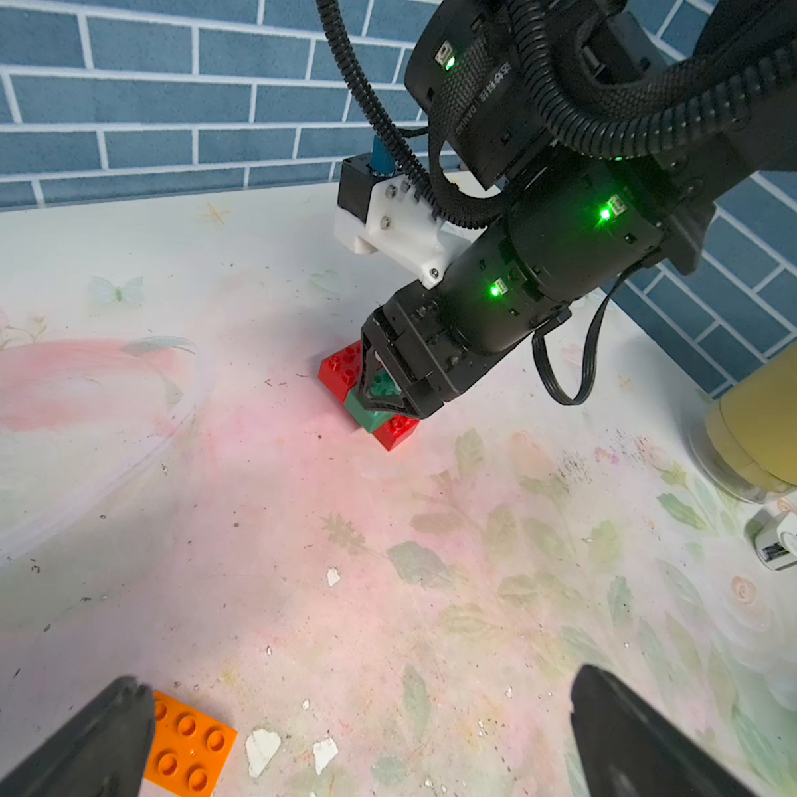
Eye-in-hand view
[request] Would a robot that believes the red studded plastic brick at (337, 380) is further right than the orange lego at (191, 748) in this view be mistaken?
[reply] No.
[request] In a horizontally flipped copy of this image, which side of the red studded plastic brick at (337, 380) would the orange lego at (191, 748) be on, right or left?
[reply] Right.
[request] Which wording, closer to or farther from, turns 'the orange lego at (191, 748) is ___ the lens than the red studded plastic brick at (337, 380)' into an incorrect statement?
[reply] Farther from.
